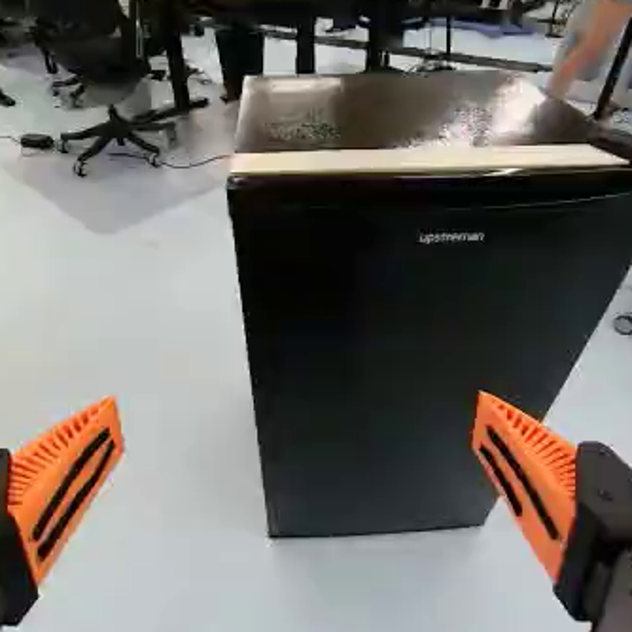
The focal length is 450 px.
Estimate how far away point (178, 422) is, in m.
1.132
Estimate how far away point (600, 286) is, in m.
0.540
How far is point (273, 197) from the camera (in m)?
0.455
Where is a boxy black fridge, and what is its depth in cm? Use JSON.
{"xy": [415, 364], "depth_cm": 60.9}
